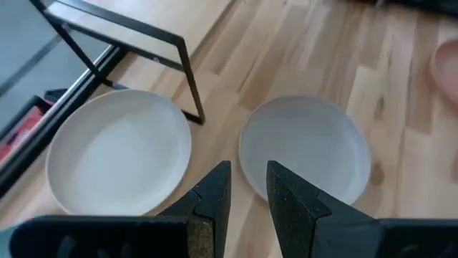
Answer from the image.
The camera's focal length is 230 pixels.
1. Which image half, left or right, should the arm drop a lid in so it is on the other side from the grey plate @ (304, 146)?
1: right
2: left
2
2. Someone directly behind the camera, looking where it looks, wants to face the grey plate @ (304, 146). Should they turn right or left?
1: left
2: right
2
